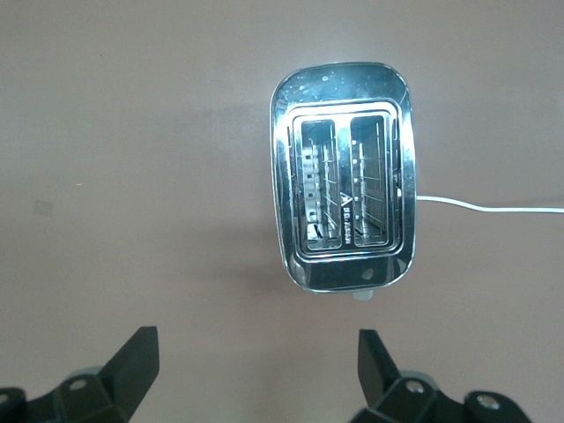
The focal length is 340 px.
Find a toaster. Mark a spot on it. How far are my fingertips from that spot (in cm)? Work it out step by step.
Where the fingertips would meet: at (261, 337), depth: about 16.4 cm
Toaster: at (344, 176), depth: about 37.0 cm
Ahead = object depth - fingertip depth = 37.0 - 16.4 = 20.6 cm
Right of the fingertips: about 7.5 cm
Down from the fingertips: about -9.9 cm
Total distance = sqrt(ahead^2 + right^2 + down^2) = sqrt(20.6^2 + 7.5^2 + (-9.9)^2) = 24.1 cm
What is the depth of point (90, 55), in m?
0.521
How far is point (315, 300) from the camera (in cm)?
57.8
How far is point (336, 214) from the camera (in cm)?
39.1
